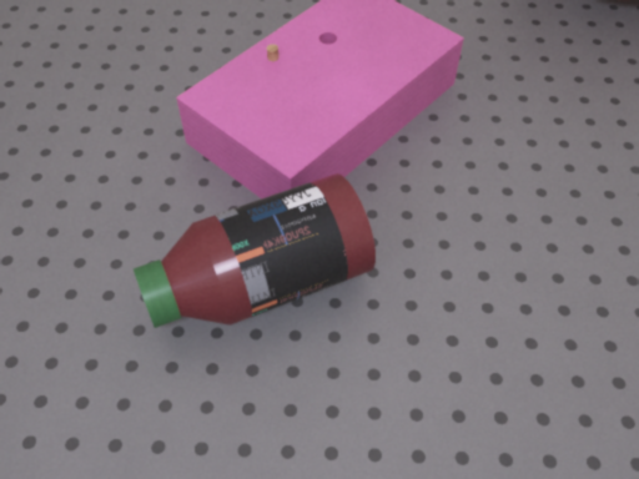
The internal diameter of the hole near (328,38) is 1 cm.
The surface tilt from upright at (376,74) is 90°.
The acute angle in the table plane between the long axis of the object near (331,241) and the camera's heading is 65°.
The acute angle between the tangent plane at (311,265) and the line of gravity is 29°.
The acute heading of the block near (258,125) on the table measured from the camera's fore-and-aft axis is 42°.
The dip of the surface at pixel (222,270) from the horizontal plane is 34°.
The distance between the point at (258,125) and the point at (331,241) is 9 cm.
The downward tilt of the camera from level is 54°.
